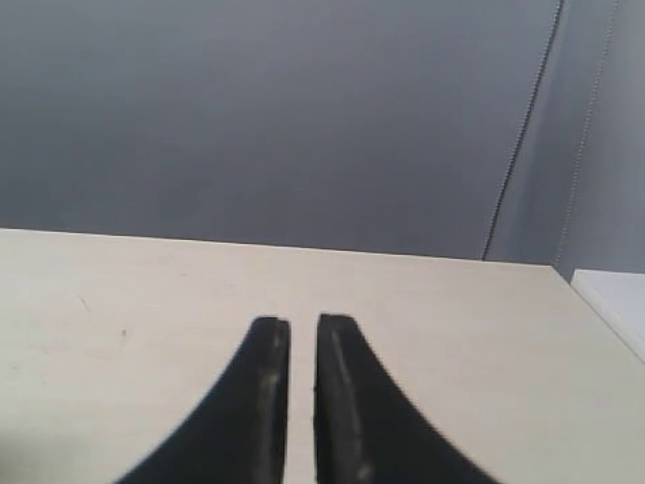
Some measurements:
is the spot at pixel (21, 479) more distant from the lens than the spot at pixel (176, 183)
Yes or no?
no

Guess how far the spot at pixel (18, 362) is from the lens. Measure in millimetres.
About 489 millimetres.

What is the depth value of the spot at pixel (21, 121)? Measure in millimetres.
It's 870 millimetres away.

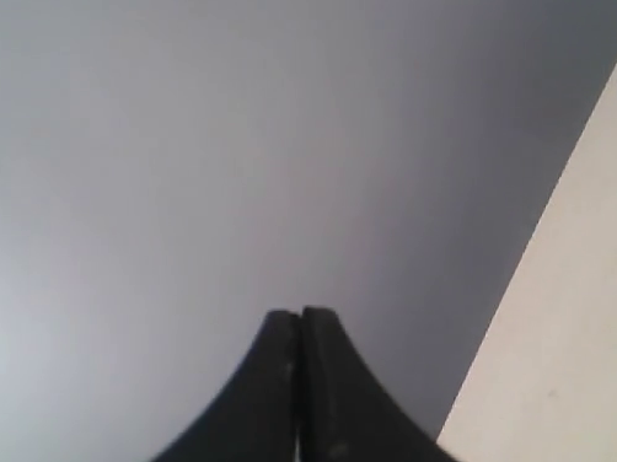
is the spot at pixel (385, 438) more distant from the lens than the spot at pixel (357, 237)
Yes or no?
no

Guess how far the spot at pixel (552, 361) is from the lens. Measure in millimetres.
About 542 millimetres.

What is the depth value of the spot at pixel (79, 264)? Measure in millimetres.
It's 915 millimetres away.

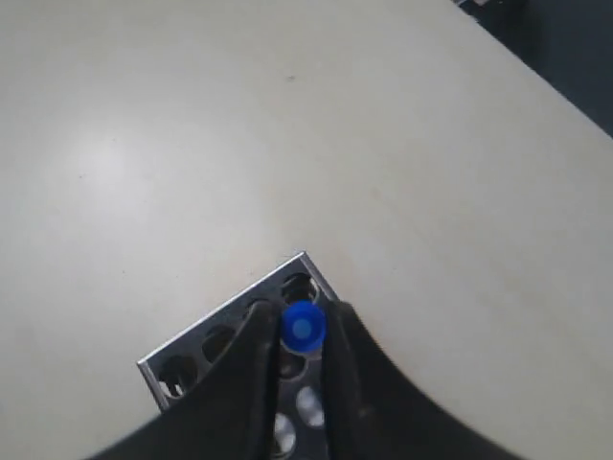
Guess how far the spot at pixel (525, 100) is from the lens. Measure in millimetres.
About 441 millimetres.

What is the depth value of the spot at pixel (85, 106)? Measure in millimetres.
It's 434 millimetres away.

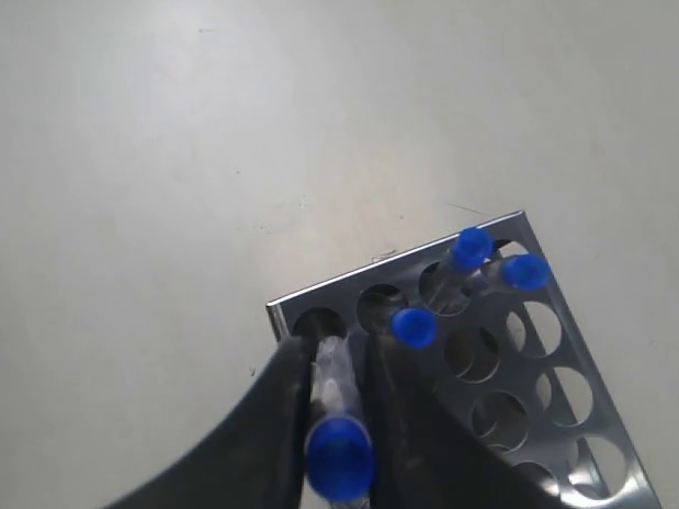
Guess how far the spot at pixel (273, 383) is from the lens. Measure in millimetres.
About 94 millimetres.

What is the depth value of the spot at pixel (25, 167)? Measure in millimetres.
It's 303 millimetres away.

